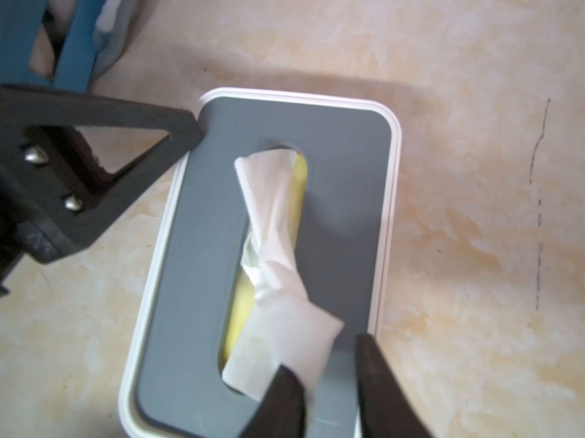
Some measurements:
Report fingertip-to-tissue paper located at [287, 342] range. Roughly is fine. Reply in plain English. My estimate: 1 inch.
